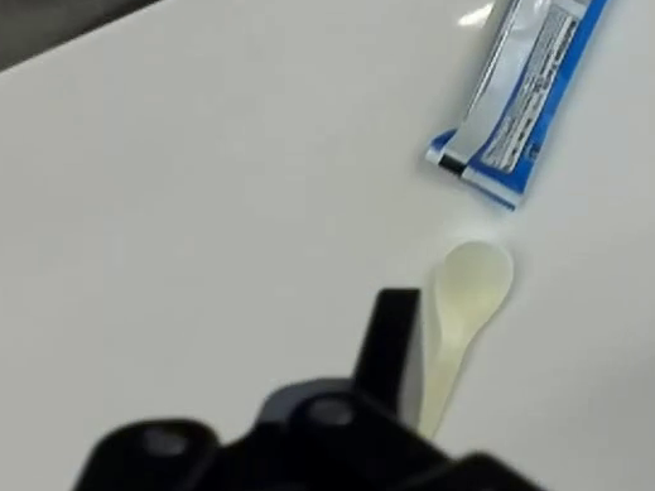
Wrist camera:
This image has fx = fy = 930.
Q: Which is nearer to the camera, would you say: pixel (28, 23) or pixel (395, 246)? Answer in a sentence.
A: Measured from the camera, the closer of pixel (28, 23) and pixel (395, 246) is pixel (395, 246).
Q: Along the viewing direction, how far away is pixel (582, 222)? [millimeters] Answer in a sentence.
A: From the viewpoint of this photo, pixel (582, 222) is 445 mm away.
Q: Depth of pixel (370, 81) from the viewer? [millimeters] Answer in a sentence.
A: The camera depth at pixel (370, 81) is 416 mm.
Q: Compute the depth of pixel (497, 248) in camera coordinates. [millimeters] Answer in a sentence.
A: Pixel (497, 248) is at a depth of 444 mm.
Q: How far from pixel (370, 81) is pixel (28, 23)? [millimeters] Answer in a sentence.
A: The 3D distance between pixel (28, 23) and pixel (370, 81) comes to 860 mm.
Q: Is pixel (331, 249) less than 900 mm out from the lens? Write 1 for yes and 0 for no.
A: 1
